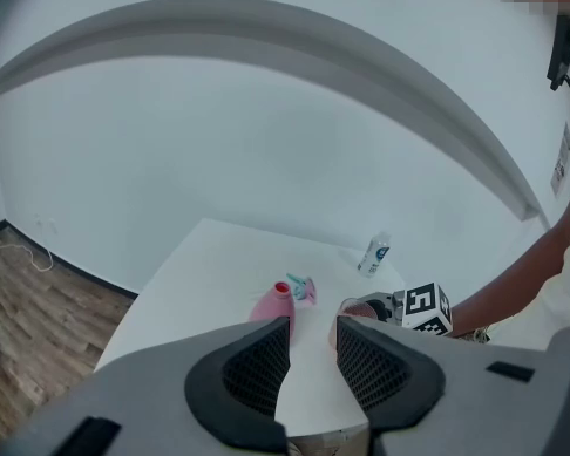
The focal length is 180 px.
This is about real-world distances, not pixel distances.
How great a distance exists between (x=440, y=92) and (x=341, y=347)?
0.82m

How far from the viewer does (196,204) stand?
2.336 feet

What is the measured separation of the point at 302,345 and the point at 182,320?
24.2 cm

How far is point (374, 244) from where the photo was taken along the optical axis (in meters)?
0.53

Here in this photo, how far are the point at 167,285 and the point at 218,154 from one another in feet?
1.56

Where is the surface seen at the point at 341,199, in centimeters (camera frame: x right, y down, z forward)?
(22.8, -11.6, 68.6)

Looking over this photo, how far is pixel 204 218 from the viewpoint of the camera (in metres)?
0.68

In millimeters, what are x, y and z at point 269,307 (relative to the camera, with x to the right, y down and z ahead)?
(-25, 115, 245)

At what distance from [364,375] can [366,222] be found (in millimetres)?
733

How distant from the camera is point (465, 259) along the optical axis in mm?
818

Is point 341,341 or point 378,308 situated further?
point 378,308

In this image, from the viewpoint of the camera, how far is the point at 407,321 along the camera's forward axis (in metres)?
0.20

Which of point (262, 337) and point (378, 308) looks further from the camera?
point (378, 308)

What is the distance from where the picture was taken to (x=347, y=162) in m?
0.62

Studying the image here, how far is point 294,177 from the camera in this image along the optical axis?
2.154ft

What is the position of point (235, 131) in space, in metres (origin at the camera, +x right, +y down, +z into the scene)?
(-0.186, -0.341, 0.593)

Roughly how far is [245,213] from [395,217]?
66.5 cm

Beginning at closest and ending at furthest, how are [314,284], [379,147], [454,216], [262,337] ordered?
[262,337] < [314,284] < [379,147] < [454,216]

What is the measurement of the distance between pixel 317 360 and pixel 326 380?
1.69 inches

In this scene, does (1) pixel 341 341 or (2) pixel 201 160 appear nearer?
(1) pixel 341 341

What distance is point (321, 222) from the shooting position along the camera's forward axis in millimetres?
731

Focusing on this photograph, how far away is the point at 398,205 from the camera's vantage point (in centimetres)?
68.6

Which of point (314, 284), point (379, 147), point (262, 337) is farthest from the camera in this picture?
point (379, 147)
